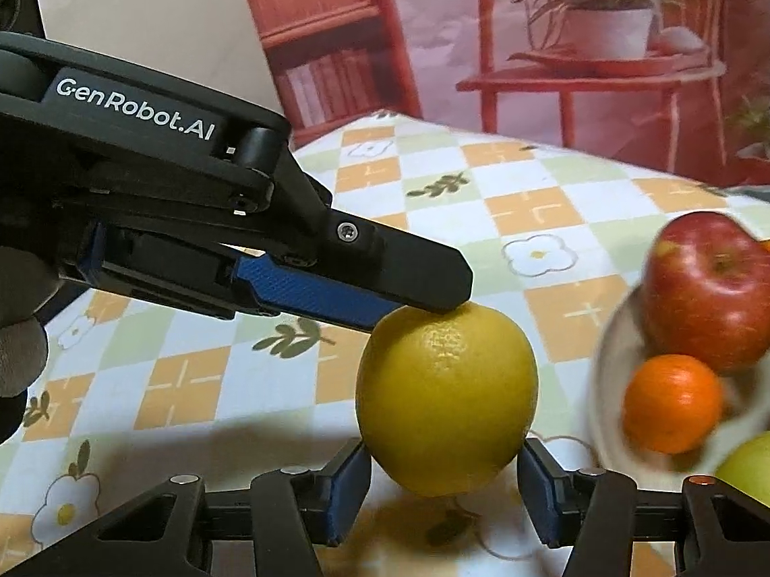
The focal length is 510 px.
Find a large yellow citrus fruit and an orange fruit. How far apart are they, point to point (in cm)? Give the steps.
Large yellow citrus fruit: pixel (446, 392), depth ≈ 11.8 cm
Orange fruit: pixel (675, 398), depth ≈ 15.6 cm
Gap in the image plane ≈ 7.8 cm
Depth gap = 15.6 − 11.8 = 3.8 cm
Total distance = √(gap in the image plane² + depth gap²) = √(7.8² + 3.8²) = 8.7 cm
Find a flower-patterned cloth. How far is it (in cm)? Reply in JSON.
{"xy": [143, 395], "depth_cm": 25.2}
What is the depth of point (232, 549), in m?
0.163
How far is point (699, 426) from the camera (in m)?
0.154
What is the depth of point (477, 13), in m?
0.629
